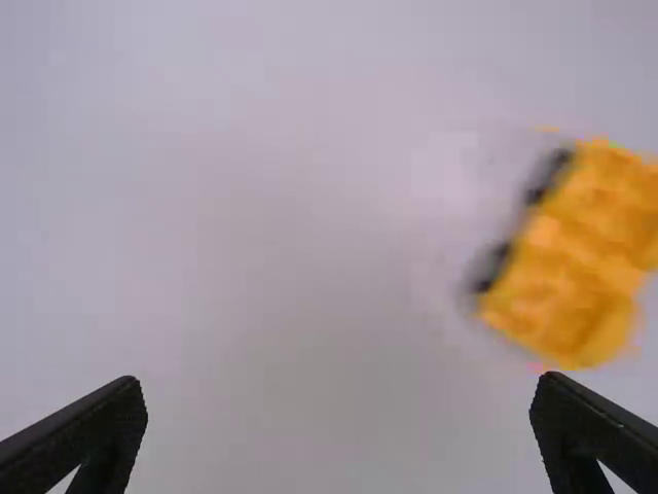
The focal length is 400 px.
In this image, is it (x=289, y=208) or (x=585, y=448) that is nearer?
(x=585, y=448)

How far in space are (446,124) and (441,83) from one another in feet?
0.066

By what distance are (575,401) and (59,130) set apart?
27.4cm

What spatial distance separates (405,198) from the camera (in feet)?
0.664

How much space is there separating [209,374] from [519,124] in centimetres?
20.6

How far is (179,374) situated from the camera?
221mm

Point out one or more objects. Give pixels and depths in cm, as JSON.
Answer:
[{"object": "vehicle", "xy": [565, 273], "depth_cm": 17.2}]

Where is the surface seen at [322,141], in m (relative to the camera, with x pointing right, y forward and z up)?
(-0.008, 0.207, 0.056)

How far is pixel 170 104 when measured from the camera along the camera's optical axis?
8.59 inches

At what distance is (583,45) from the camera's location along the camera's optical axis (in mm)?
189

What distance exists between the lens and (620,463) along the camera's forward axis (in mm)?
66

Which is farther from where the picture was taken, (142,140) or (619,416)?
(142,140)

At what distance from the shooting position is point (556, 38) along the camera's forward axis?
19.0 centimetres

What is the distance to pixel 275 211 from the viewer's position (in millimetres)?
211

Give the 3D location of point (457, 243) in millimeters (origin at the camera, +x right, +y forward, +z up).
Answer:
(59, 200, 4)

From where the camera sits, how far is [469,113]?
0.197m

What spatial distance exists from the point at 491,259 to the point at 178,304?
16.7cm
